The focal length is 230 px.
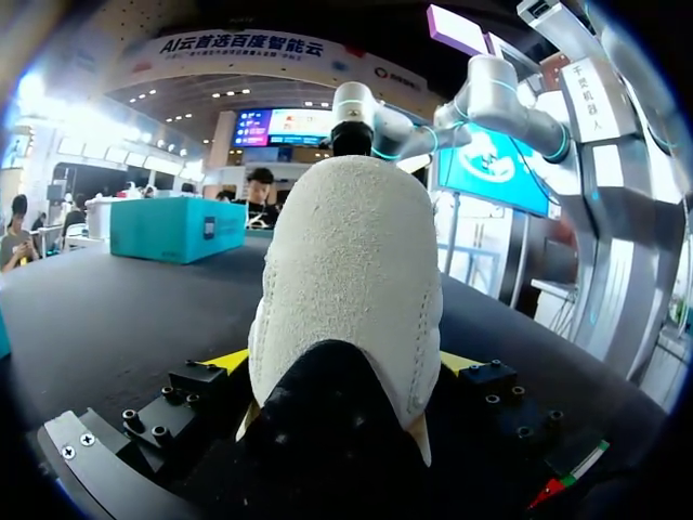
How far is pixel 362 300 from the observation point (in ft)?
0.199

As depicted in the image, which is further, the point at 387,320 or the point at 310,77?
the point at 310,77

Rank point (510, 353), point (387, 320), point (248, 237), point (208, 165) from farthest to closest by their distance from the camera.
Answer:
point (208, 165), point (248, 237), point (510, 353), point (387, 320)

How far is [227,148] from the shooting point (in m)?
5.900

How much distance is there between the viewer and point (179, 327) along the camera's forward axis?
174 millimetres

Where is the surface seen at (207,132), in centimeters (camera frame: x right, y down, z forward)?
(-438.2, -421.9, 543.3)

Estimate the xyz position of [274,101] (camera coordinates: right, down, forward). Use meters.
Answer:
(-2.295, -5.338, 5.819)

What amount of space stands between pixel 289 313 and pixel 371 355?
0.025 meters

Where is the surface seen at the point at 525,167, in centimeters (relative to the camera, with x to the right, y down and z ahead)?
(144.2, -78.0, 127.8)

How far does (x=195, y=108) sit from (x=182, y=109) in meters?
0.449

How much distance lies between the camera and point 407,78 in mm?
5520

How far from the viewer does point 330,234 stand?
2.52 inches

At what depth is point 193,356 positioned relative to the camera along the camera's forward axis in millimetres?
140

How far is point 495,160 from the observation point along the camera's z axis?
1.312 m

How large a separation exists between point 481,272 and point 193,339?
10.203 feet

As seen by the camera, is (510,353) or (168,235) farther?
(168,235)

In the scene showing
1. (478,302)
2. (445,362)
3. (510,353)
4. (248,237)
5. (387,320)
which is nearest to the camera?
(387,320)

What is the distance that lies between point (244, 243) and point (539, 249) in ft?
7.243

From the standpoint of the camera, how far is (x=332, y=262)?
6.3 cm

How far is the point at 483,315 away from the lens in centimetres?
30.8

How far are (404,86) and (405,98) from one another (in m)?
0.502

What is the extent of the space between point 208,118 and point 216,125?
37.6 cm

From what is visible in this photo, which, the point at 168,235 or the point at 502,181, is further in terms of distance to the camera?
the point at 502,181
